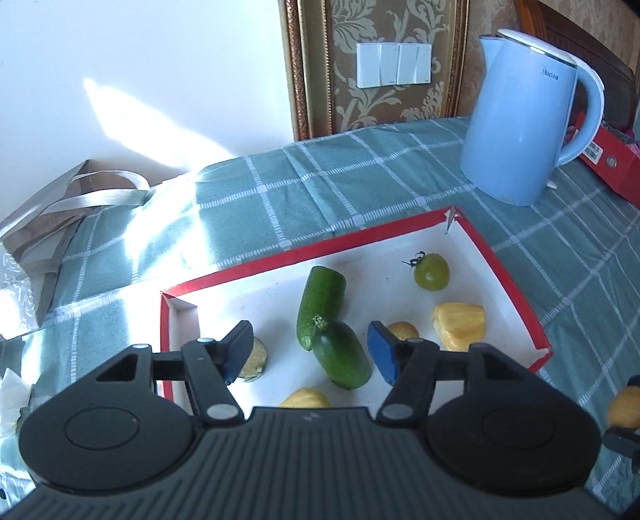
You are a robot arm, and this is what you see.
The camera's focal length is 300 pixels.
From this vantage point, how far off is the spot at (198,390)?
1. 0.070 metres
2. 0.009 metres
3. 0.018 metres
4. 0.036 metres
1. 0.070 metres
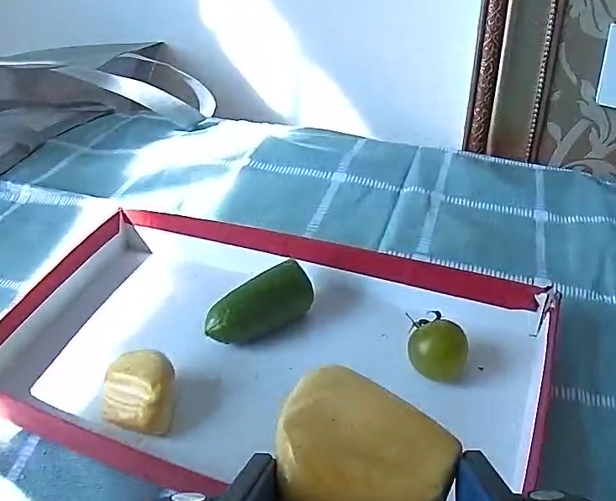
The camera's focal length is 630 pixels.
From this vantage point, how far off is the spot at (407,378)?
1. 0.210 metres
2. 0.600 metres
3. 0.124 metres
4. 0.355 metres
4. 0.355 metres
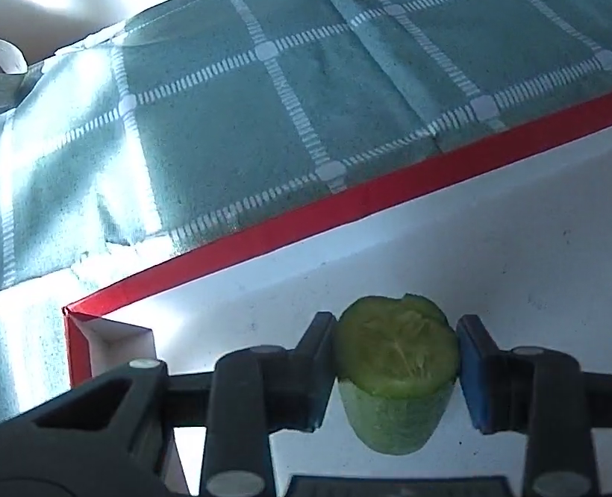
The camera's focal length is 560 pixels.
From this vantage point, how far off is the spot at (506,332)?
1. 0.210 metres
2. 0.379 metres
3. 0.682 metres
1. 0.210 metres
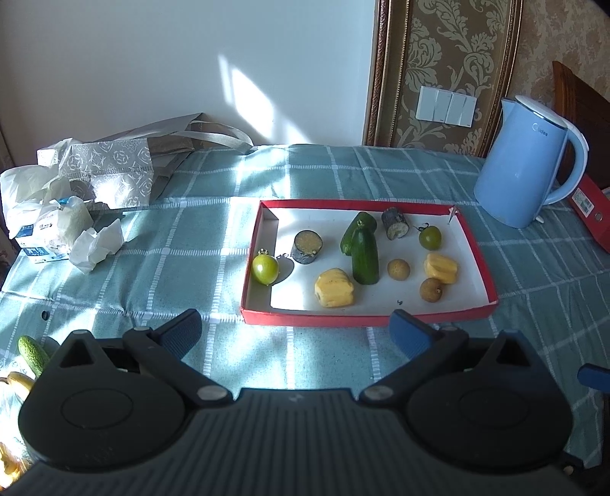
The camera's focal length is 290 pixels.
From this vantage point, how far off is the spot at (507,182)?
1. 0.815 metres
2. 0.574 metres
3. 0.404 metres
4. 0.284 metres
3. 0.404 metres
